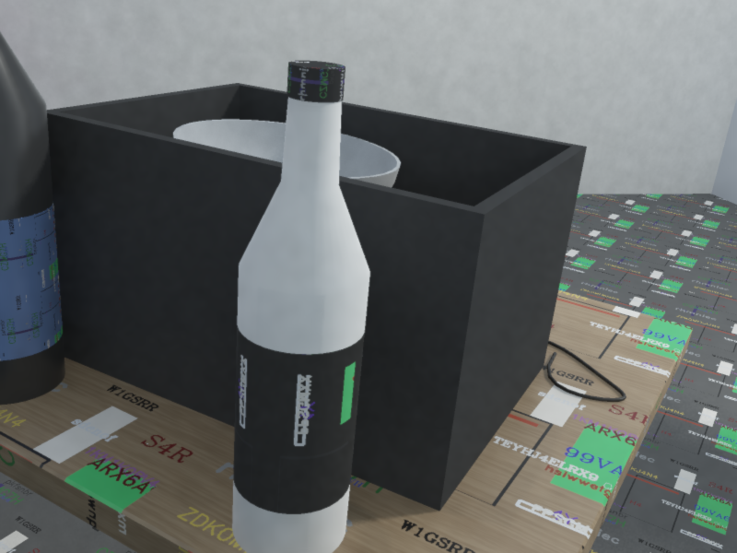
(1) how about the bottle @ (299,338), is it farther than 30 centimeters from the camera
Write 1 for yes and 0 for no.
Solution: 1
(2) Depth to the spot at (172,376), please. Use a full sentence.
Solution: The estimated depth of the spot at (172,376) from the camera is 63.2 centimeters.
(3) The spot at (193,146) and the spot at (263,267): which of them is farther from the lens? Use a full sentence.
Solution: Of the spot at (193,146) and the spot at (263,267), the one sitting further away is the spot at (193,146).
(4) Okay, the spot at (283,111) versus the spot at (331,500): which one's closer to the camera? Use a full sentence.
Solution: The nearer to the camera, of the spot at (283,111) and the spot at (331,500), is the spot at (331,500).
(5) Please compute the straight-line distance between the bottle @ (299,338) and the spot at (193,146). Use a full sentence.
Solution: The spot at (193,146) lies at a distance from the bottle @ (299,338) of about 20.3 centimeters.
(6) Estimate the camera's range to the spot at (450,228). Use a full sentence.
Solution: The z-distance from the camera to the spot at (450,228) is 47.1 centimeters.
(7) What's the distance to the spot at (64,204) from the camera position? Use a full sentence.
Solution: From the look of it, the spot at (64,204) is 63.2 centimeters from the camera.
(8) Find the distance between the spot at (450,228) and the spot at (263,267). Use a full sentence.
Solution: Taking depth into account, the spot at (450,228) and the spot at (263,267) are 12.3 centimeters apart.
